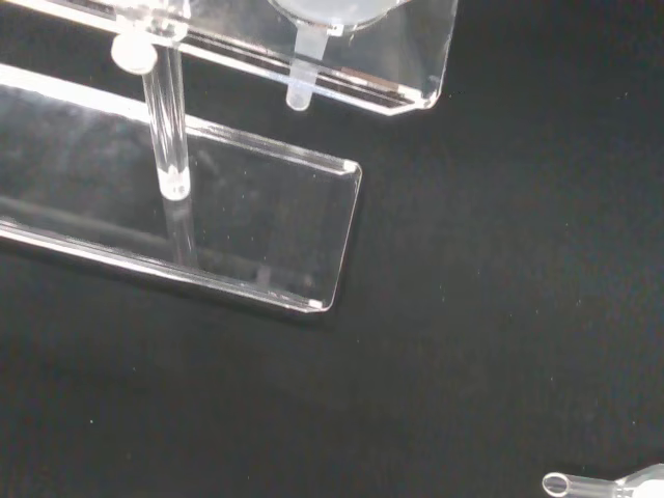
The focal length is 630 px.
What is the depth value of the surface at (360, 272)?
35.9 centimetres.

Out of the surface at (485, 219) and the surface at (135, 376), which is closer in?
The surface at (135, 376).

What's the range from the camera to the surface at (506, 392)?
34.6 centimetres.

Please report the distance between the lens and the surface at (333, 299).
34.8 centimetres.

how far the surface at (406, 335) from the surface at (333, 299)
4.5 centimetres.

